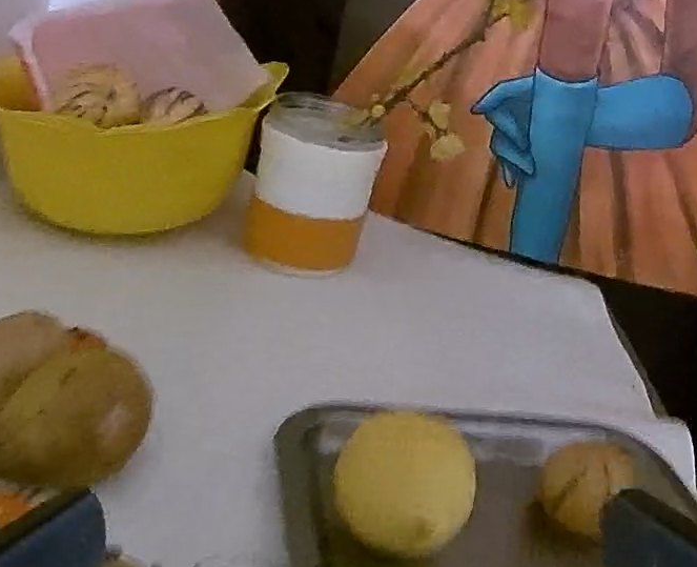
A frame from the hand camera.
distant one of the surface at (93, 312), the surface at (14, 221) = surface at (14, 221)
the surface at (127, 77)-the surface at (164, 236) closer to camera = surface at (127, 77)
the surface at (592, 182) depth (meters) = 0.856
d(the surface at (127, 77), the surface at (533, 464)) (meters) = 0.316
lens-to-surface at (533, 464) distance (meters) = 0.375
distance from camera to the surface at (342, 222) (meters) = 0.508
